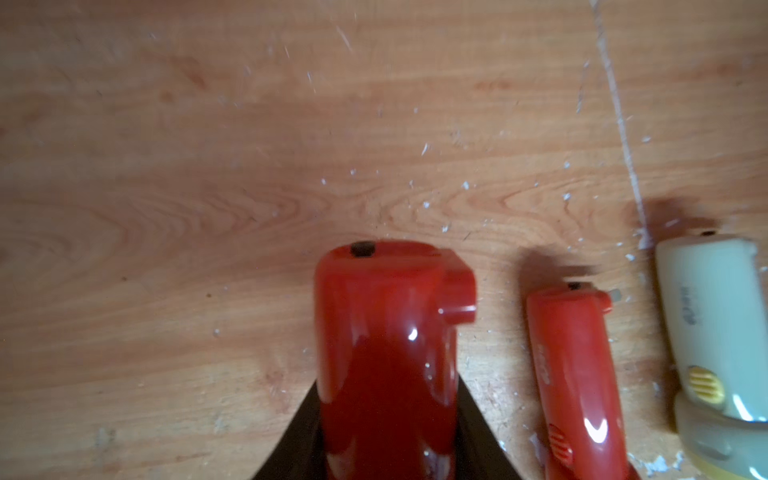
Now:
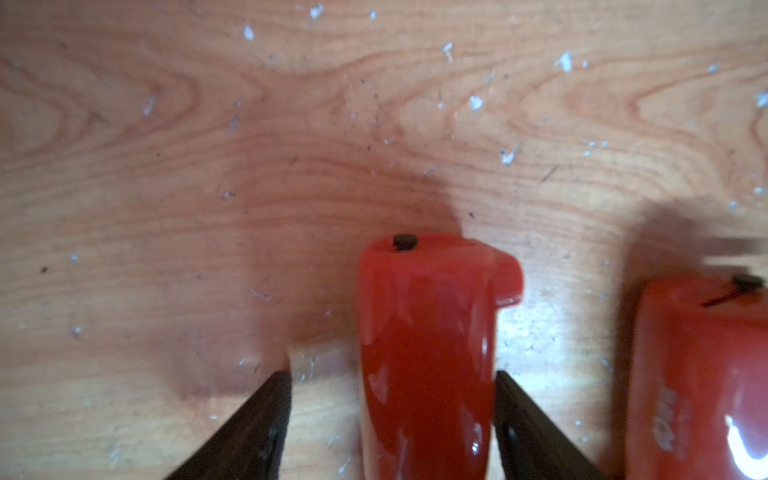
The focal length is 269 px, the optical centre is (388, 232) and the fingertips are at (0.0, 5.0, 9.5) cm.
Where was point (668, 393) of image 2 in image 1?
[540, 347]
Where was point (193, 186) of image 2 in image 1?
[291, 249]
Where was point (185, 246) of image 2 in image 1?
[282, 280]
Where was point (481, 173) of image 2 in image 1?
[432, 237]
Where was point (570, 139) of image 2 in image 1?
[474, 218]
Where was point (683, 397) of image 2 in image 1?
[545, 346]
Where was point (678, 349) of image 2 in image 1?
[541, 319]
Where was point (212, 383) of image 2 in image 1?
[286, 365]
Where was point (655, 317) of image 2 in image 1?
[532, 306]
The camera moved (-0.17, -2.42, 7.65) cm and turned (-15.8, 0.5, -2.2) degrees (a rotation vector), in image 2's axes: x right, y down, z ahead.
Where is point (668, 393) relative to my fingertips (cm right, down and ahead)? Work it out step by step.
In image 1: (540, 347)
Lens distortion: small
With the camera's turn undone = (540, 347) rotated by (15.8, -0.5, 2.2) degrees = (523, 271)
Shift in x = 523 - 668 = -145 px
Pixels from centre = 523 - 388 = 135 px
Depth = (focal length · move right - pixels from centre · move ahead) / shift = (269 · (-0.17) - 135 · 7.65) / (-145) = (-45.73 - 1032.75) / (-145) = -1078.48 / (-145) = 7.4 cm
Right of the camera ≈ 7.7 cm
Down from the camera ≈ 4.2 cm
Offset = (right, down, depth) - fingertips = (7.7, 4.2, 7.4) - (0.0, 5.0, 9.5) = (7.7, -0.8, -2.1) cm
Between the fingers? no
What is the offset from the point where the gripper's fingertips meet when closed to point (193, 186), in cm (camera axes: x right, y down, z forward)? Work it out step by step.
In image 1: (291, 249)
Lens distortion: small
With the camera's turn undone = (291, 249) rotated by (15.8, -0.5, 2.2) degrees = (287, 170)
Shift in x = 287 - 193 = 94 px
Pixels from centre = 287 - 388 = -101 px
Depth = (focal length · move right - pixels from centre · move ahead) / shift = (269 · (-0.17) - (-101) · 7.65) / 94 = (-45.73 - (-772.65)) / 94 = 726.92 / 94 = 7.7 cm
Right of the camera = (x - centre x) · depth / focal length = (193 - 388) · 7.7 / 269 = -5.6 cm
Down from the camera = (y - centre y) · depth / focal length = (186 - 232) · 7.7 / 269 = -1.3 cm
Offset = (right, down, depth) - fingertips = (-5.6, -1.3, 7.7) - (0.0, 5.0, 9.5) = (-5.6, -6.3, -1.8) cm
Between the fingers? no
